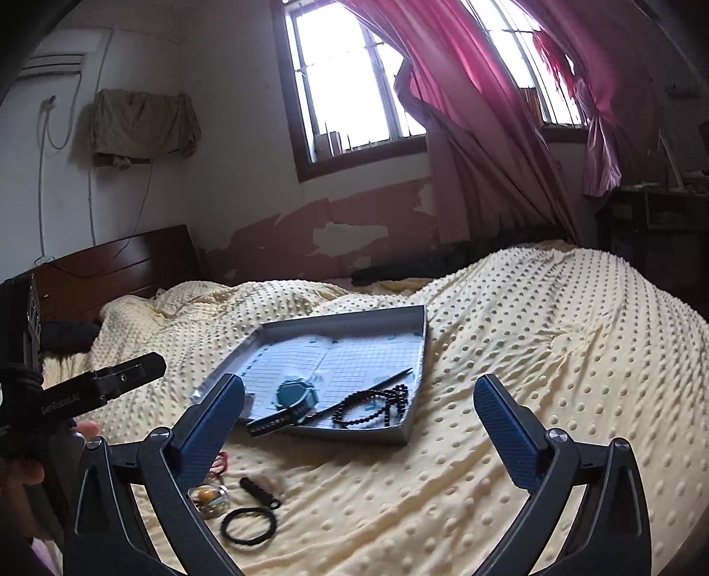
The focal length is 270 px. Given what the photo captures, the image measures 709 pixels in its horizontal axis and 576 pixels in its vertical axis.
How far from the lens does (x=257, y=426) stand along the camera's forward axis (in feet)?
0.83

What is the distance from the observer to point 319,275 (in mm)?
1388

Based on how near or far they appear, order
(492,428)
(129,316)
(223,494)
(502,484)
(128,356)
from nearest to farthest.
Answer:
(492,428) < (502,484) < (223,494) < (128,356) < (129,316)

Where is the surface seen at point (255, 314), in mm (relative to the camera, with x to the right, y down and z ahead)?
(-239, 38, 621)

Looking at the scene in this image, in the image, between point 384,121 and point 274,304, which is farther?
point 384,121

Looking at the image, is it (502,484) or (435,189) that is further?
(435,189)

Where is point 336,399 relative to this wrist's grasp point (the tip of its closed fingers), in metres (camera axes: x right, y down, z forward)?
(-0.026, 0.095, 0.209)

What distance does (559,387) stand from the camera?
0.687 feet

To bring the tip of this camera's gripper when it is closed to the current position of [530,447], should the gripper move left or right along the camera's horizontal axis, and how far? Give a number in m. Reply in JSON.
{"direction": "right", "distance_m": 0.051}

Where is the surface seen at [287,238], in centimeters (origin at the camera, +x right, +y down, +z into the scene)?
(-35.9, -31.6, 137.7)

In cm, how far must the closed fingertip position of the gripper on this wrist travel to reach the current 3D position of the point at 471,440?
16.3

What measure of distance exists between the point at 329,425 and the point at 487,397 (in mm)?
247

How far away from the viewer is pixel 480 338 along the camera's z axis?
1.124 ft

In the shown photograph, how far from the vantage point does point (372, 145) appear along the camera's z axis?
1117 mm

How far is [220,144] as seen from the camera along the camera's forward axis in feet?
4.28

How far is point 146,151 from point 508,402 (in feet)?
6.08

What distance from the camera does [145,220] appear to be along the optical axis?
1.20 metres

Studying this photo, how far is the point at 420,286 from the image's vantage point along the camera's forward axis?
904mm

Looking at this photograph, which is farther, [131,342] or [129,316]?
[129,316]

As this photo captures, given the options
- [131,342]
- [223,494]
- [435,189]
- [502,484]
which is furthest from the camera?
[435,189]

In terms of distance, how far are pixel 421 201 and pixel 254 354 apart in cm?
94.7

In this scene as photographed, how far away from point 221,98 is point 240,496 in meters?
1.90

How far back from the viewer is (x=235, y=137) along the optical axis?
1.27m

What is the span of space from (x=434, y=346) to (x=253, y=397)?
278mm

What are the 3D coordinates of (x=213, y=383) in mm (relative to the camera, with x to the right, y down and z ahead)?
(-251, 148, 419)

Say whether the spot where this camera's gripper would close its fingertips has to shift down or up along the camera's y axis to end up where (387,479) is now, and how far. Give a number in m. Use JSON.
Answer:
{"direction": "down", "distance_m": 0.123}

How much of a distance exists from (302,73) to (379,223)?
100.8 centimetres
